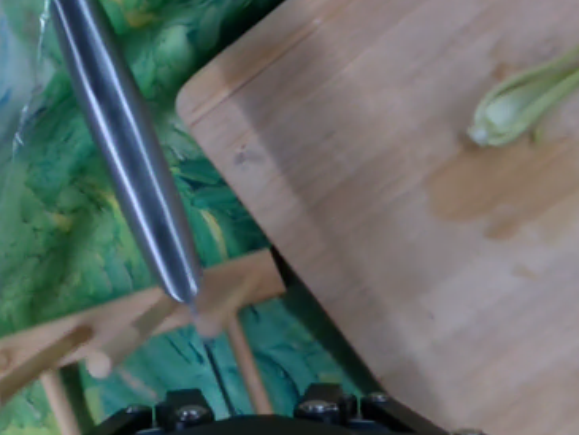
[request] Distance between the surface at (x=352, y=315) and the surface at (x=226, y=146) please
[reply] 9.4 centimeters
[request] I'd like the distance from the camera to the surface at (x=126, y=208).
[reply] 25.0 centimeters
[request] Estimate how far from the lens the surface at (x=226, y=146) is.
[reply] 31.7 centimeters
